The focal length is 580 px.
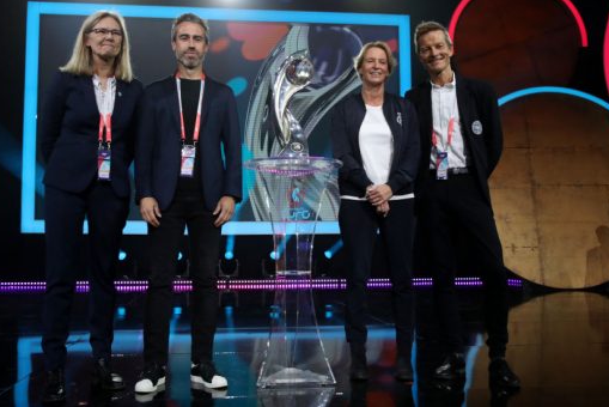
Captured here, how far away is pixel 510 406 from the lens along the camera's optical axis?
2121mm

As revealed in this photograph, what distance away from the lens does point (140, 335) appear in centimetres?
365

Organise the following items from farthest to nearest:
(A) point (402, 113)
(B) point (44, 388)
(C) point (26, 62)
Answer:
(C) point (26, 62) > (A) point (402, 113) > (B) point (44, 388)

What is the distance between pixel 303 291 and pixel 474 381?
823 mm

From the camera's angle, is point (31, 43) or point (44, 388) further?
point (31, 43)

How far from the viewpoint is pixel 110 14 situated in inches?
91.8

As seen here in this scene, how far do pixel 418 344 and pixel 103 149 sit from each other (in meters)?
2.17

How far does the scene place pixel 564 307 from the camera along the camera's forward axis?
16.3 feet

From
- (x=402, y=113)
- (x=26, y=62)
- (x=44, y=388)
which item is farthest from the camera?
(x=26, y=62)

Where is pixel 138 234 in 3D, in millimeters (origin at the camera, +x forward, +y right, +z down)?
(6247, -1816, 333)

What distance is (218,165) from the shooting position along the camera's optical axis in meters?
2.36

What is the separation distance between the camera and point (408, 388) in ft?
7.82

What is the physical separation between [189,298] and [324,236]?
1.76m

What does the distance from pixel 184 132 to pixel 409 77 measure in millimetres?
4765

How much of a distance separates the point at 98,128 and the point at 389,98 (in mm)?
1276

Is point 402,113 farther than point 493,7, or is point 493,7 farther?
point 493,7

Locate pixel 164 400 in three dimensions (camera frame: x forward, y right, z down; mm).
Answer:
(2172, -528, 742)

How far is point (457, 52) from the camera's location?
655 centimetres

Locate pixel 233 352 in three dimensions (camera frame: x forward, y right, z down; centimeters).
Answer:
(312, -38, 81)

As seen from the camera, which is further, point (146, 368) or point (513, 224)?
point (513, 224)

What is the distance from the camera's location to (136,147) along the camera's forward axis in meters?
2.31

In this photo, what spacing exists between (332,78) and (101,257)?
4600 millimetres

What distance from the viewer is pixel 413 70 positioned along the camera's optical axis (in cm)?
666
